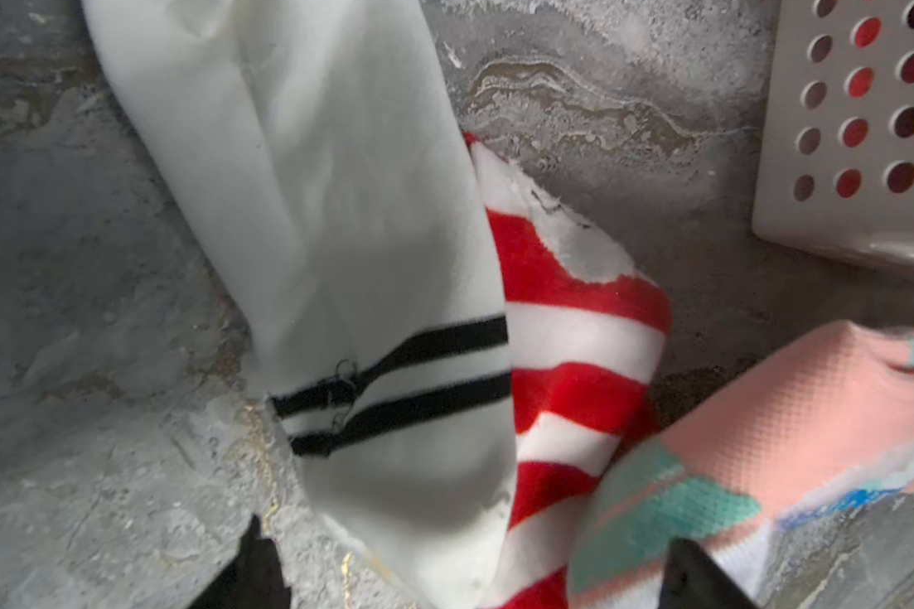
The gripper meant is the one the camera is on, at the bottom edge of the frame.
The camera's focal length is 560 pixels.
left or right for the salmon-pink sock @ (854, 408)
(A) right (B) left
A
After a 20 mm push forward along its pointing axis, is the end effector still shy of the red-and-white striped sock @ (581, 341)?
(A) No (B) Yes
B
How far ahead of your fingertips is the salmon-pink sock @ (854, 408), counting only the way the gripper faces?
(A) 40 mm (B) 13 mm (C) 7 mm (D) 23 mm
D
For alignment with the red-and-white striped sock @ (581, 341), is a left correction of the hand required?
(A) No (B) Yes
A
